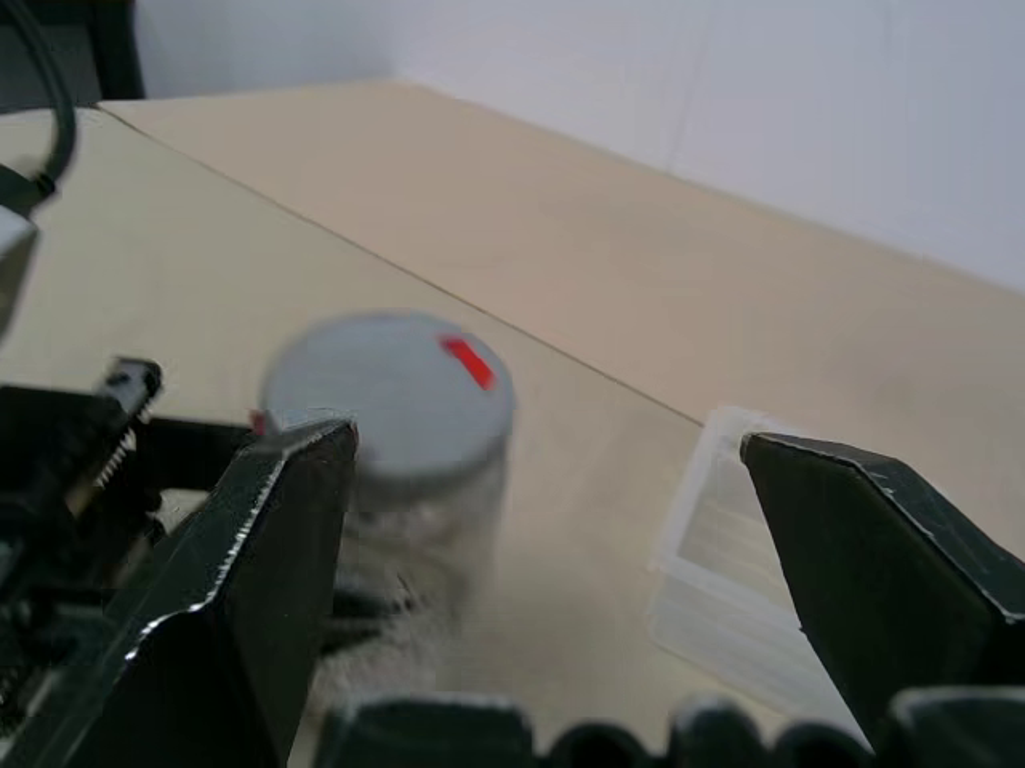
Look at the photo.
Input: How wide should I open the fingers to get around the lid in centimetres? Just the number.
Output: 4.8
